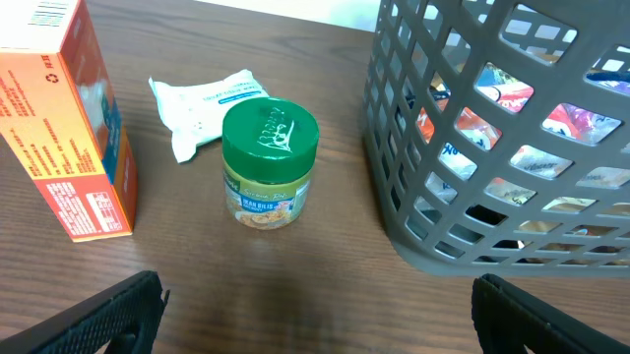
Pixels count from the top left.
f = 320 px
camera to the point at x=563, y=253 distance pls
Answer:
From the viewpoint of this photo, the point at x=563, y=253 is 226 millimeters away.
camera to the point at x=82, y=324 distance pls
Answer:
From the viewpoint of this photo, the point at x=82, y=324 is 66 millimeters away.
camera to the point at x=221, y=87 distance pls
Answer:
From the viewpoint of this photo, the point at x=221, y=87 is 312 millimeters away.
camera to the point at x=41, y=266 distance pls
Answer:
From the viewpoint of this photo, the point at x=41, y=266 is 208 millimeters away.
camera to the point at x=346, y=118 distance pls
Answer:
From the viewpoint of this photo, the point at x=346, y=118 is 378 millimeters away.
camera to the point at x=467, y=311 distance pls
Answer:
From the viewpoint of this photo, the point at x=467, y=311 is 238 millimeters away.
